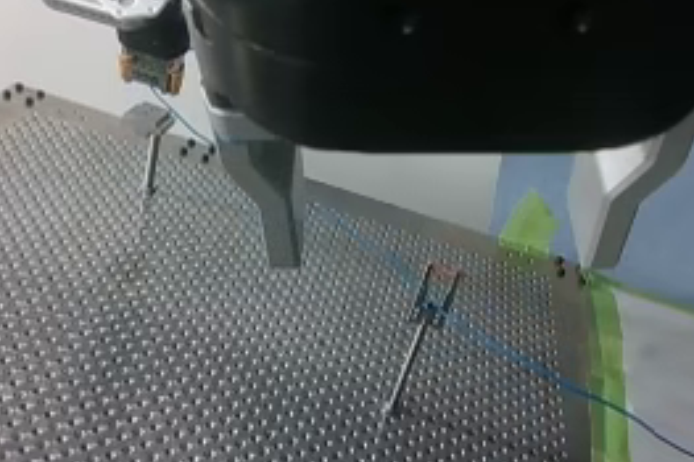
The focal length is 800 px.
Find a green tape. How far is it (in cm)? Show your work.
Location: (531, 228)
Opposite edges: (522, 250), (541, 198)
Span in pixels = sqrt((541 - 522)^2 + (250 - 198)^2) = 55 px
Actual span: about 7.6 cm
Distance from the camera = focal length * actual span / span in pixels = 800 * 7.6 / 55 = 110.5 cm
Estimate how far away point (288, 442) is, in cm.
68.5
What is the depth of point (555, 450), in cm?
77.1
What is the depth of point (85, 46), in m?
1.57
